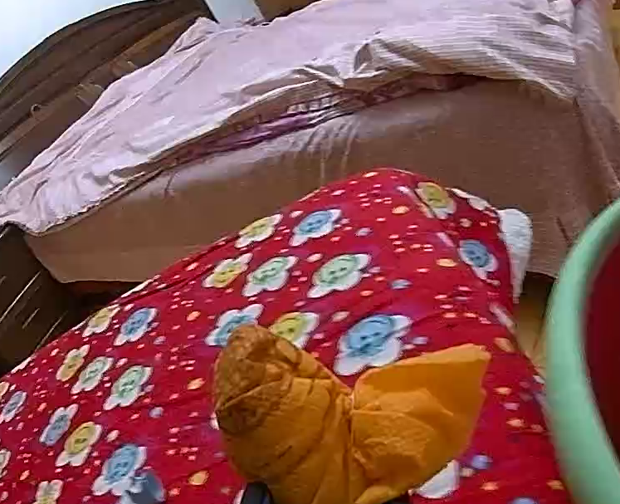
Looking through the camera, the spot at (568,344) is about 6.3 in away.
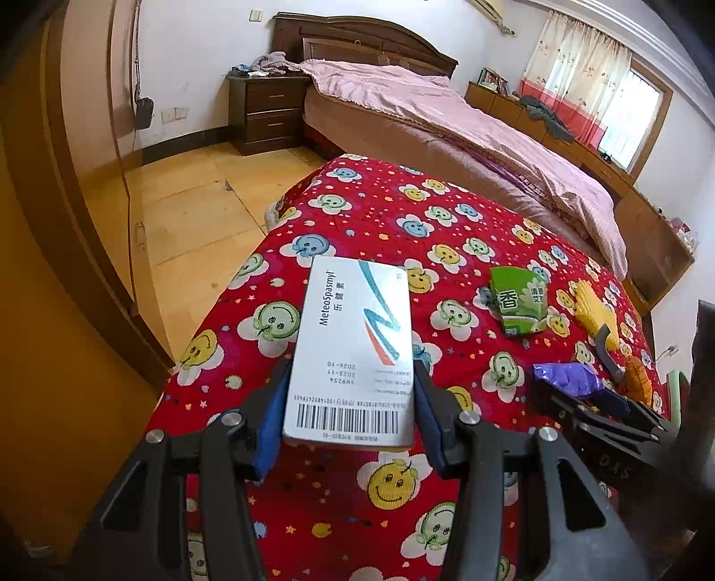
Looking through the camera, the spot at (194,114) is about 49.7 in away.
